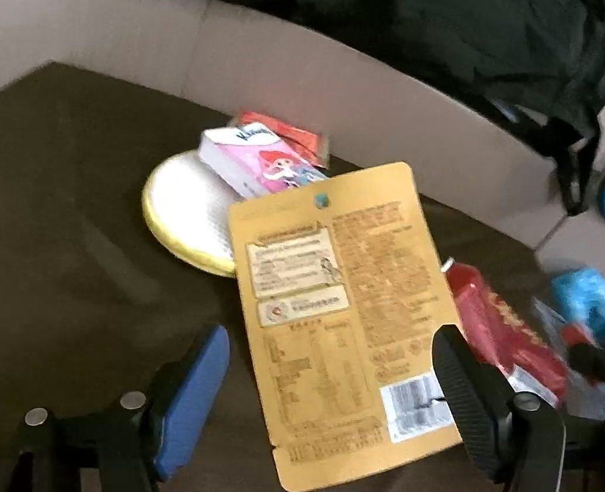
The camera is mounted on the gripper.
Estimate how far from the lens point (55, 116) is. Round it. Around 9 in
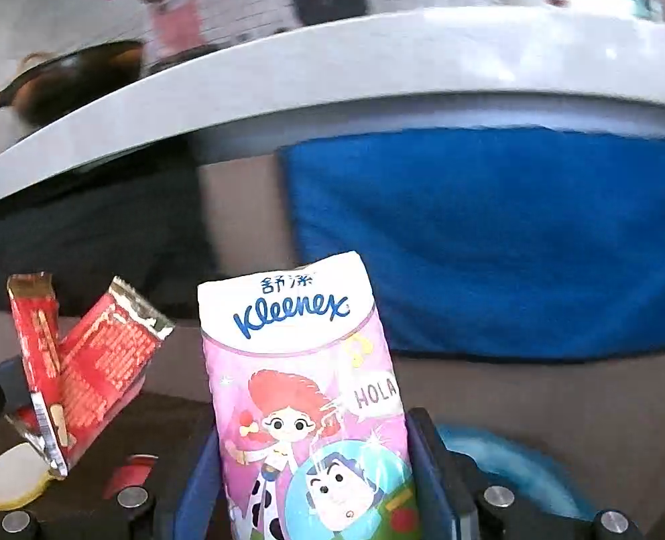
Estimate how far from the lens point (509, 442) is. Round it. Around 12 in
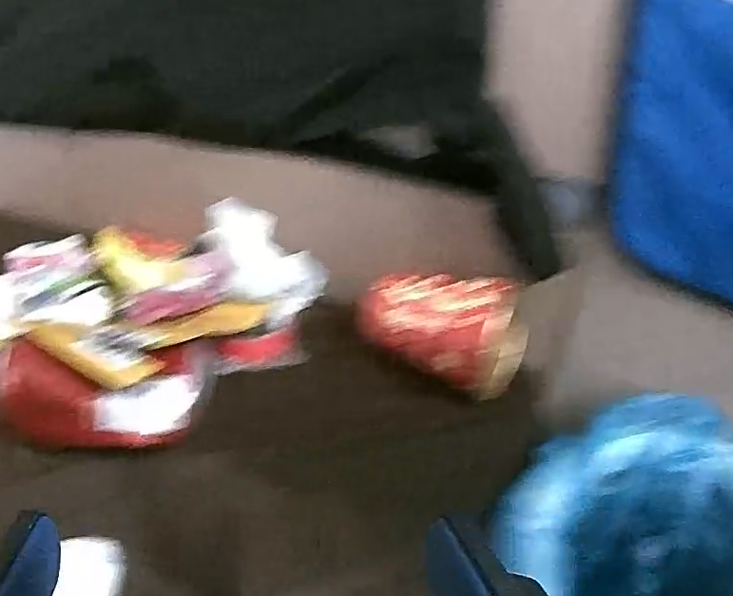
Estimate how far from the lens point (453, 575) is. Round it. Around 4 in
